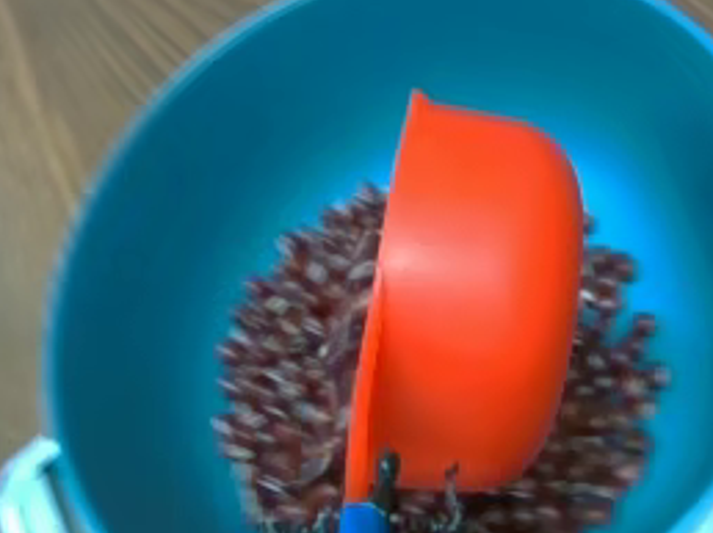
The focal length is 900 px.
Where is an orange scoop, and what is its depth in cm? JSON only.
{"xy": [465, 346], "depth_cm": 12.1}
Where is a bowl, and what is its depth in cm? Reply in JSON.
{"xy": [529, 40], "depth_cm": 23.5}
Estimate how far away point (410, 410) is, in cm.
12.3
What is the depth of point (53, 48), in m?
0.430
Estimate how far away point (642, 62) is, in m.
0.213
